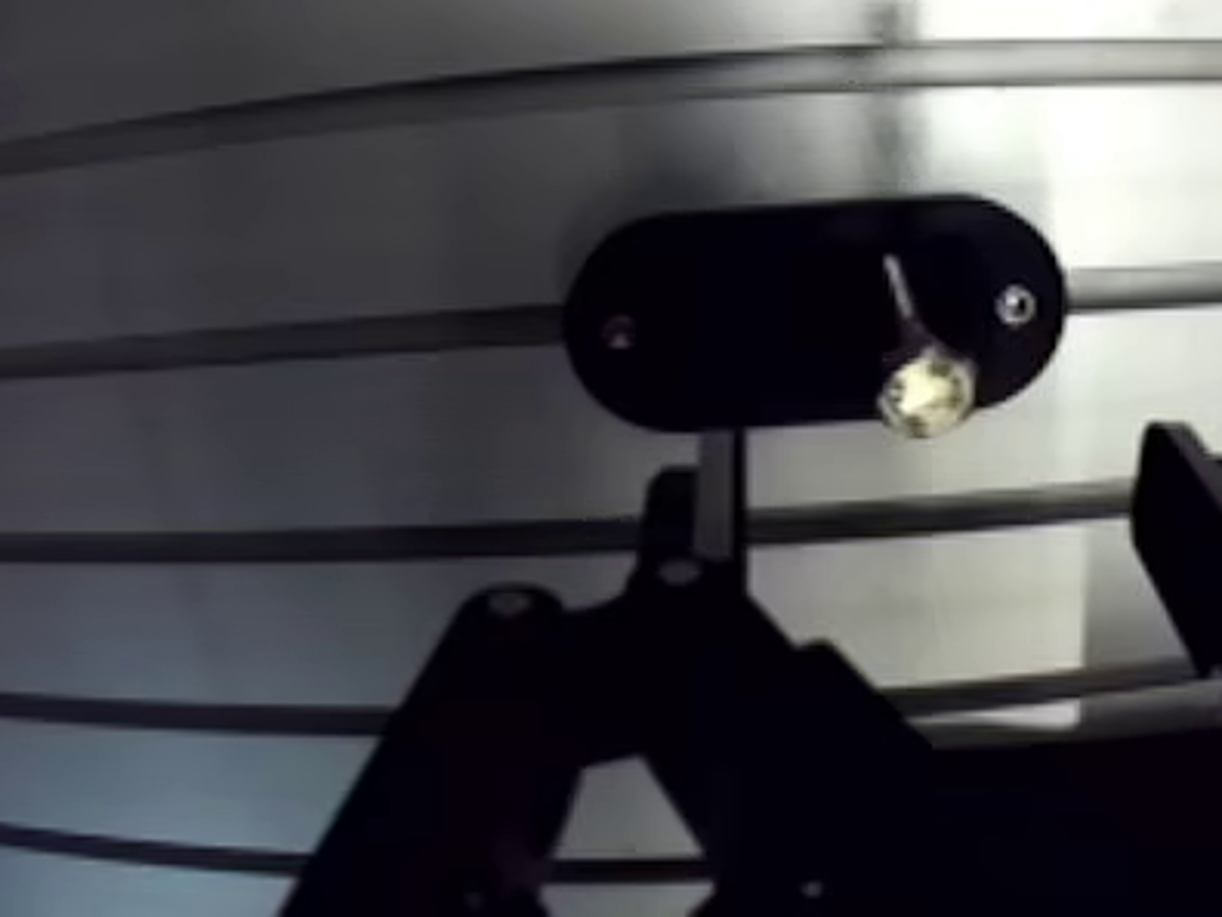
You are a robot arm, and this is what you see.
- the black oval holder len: 4 in
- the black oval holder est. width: 2 in
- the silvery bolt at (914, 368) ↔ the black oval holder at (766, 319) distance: 2 in
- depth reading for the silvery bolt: 8 in
